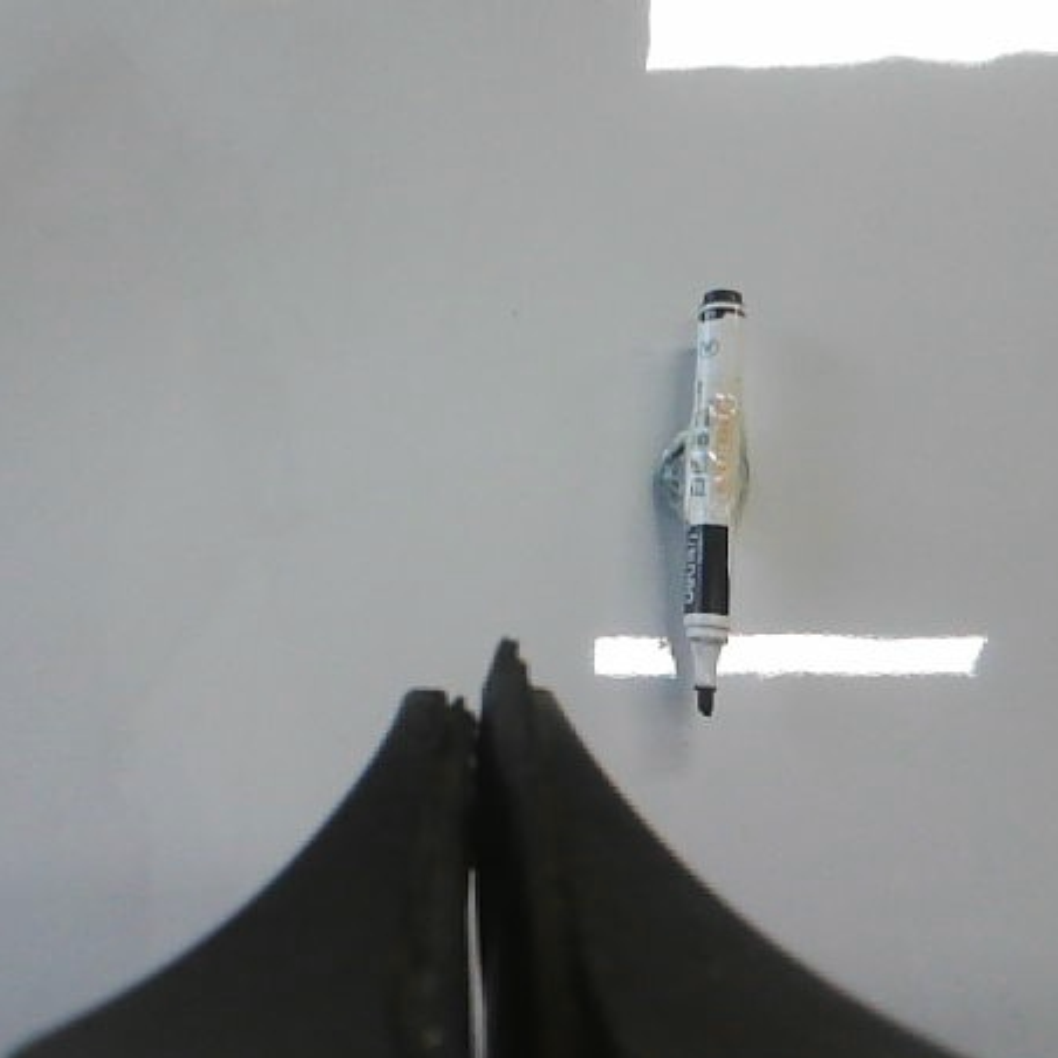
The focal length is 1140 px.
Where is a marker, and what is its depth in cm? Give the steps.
Pixel: (712, 438)
Edges: (702, 712), (721, 291)
Size in the image = √((721 − 702)² + (712 − 291)²) = 421 px
Real size ≈ 13.5 cm
Distance from the camera = focal length × real size / size in the image = 1140 × 13.5 / 421 = 36.6 cm
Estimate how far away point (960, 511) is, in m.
0.379
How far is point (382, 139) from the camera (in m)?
0.412
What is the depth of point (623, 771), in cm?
36.3
